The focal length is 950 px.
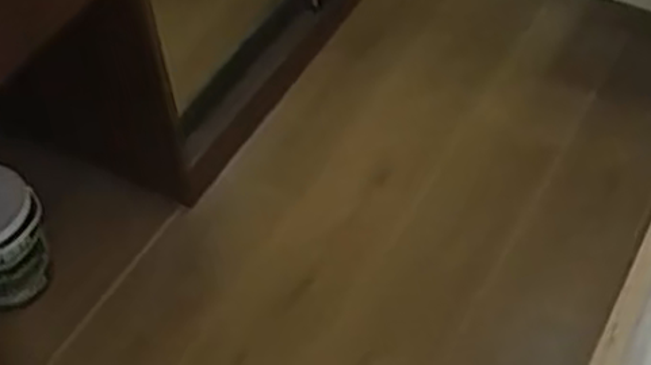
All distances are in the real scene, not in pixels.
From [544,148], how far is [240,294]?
2.227ft

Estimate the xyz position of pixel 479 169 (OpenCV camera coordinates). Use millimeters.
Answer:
(317, -26, 1949)

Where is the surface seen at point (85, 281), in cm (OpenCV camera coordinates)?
(-49.2, 20.5, 198.3)

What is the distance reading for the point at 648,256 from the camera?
133.7 centimetres

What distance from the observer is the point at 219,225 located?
1.915 meters

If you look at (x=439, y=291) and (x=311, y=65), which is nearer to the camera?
(x=439, y=291)

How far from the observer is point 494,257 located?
191.1 cm

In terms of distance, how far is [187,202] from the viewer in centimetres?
193.9

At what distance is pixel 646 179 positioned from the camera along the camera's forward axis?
1.917 metres

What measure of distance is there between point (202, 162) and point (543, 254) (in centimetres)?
70.1

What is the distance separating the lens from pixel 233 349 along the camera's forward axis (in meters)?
1.811

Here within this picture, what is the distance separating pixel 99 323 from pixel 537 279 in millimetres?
874

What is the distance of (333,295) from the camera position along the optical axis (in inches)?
73.62

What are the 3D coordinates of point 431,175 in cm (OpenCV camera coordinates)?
(21.9, -1.5, 197.3)

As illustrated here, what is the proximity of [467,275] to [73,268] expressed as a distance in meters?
0.813

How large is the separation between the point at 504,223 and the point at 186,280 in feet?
2.125

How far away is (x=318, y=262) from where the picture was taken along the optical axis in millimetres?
1896

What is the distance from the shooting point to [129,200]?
78.07 inches

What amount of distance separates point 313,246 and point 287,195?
117 mm

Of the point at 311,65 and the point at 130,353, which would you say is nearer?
the point at 130,353
